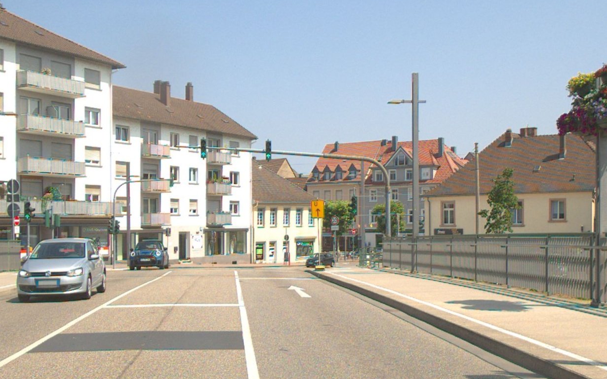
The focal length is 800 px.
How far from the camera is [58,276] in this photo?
18749 millimetres

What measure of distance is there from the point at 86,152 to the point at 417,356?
54287mm

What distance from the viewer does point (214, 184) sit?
248 feet

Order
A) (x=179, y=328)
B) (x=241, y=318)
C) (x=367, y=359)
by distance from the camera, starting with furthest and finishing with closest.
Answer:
(x=241, y=318) → (x=179, y=328) → (x=367, y=359)

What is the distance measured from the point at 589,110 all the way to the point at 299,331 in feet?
21.1

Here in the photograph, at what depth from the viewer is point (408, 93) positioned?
29.3 m

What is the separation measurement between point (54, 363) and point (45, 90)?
49.9 meters

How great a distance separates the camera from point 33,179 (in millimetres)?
56176

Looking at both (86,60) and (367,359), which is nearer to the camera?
(367,359)

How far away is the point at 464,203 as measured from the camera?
72474 millimetres

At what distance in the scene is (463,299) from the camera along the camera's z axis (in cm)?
1648

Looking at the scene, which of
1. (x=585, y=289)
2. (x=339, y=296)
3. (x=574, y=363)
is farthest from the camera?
(x=339, y=296)

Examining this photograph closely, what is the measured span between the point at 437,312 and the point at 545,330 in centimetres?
306

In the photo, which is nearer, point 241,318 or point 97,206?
point 241,318

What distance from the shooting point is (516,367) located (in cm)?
922

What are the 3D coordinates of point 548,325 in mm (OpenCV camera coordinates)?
(3643, 1933, 11844)

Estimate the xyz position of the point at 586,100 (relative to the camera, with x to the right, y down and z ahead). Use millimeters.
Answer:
(5293, -1582, 15100)

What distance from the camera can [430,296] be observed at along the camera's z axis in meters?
17.3

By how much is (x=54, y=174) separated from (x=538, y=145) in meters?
42.5

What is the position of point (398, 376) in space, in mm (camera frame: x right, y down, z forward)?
(1016, 1910, 8461)

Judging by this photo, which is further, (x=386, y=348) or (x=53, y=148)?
(x=53, y=148)

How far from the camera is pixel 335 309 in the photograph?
16.2 metres

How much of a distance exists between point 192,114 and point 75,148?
20233 mm
